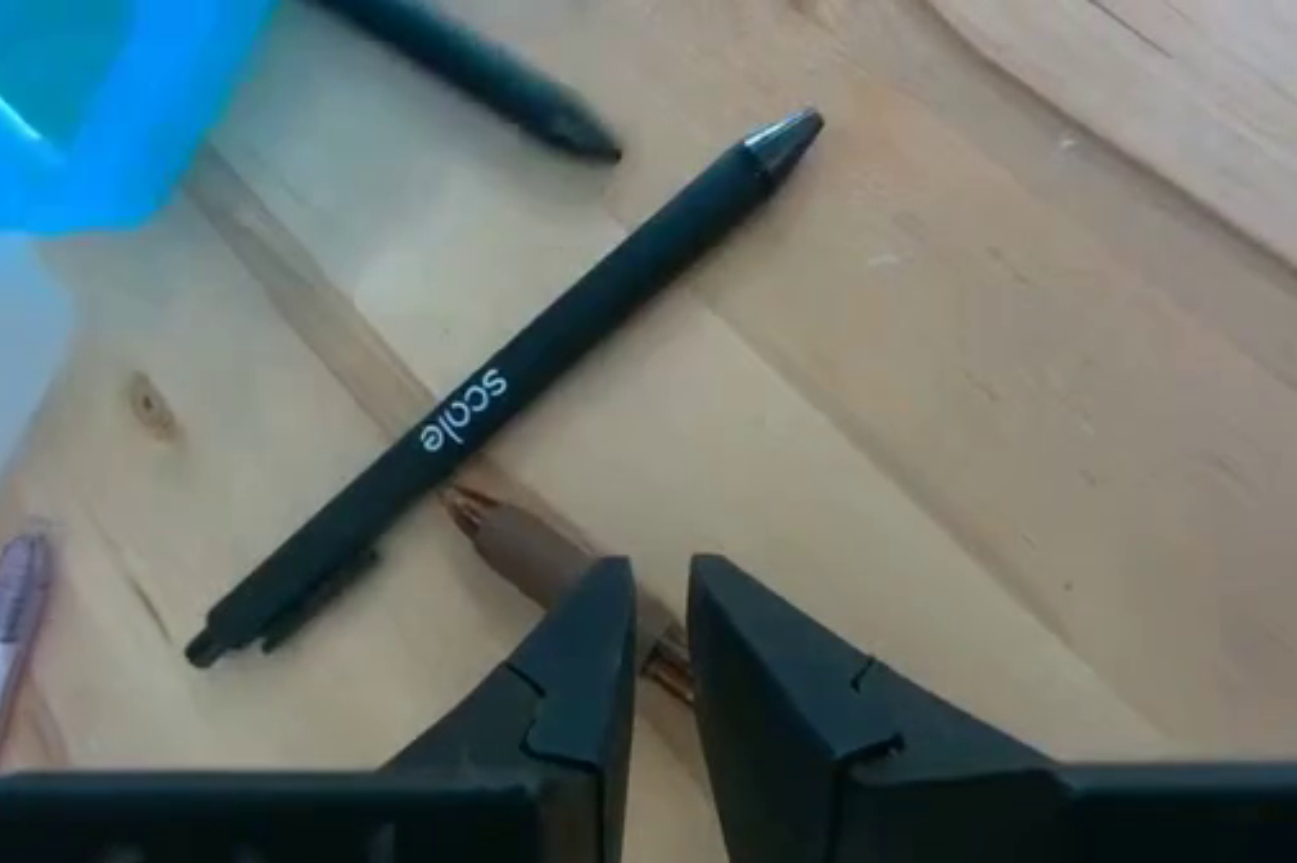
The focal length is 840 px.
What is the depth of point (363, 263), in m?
0.156
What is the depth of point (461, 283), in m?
0.149
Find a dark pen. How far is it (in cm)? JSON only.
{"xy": [324, 553], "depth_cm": 15.1}
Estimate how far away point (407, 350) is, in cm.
15.2
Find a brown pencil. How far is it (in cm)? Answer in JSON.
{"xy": [535, 556], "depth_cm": 13.8}
